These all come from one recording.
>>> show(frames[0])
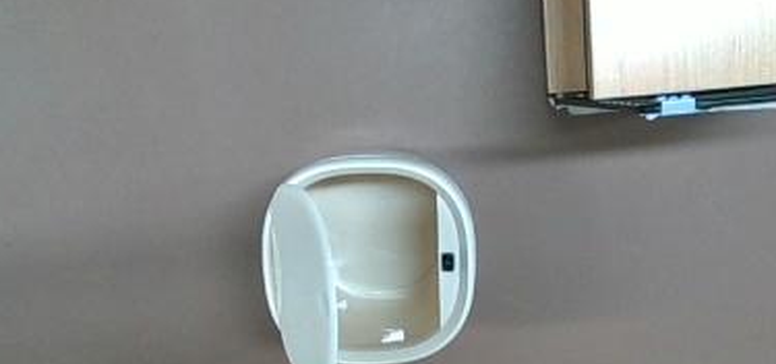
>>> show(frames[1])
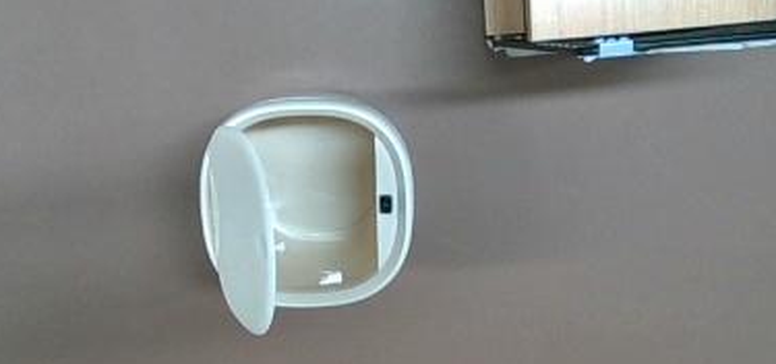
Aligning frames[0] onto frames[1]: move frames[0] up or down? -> Up
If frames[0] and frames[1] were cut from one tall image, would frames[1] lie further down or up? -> Down
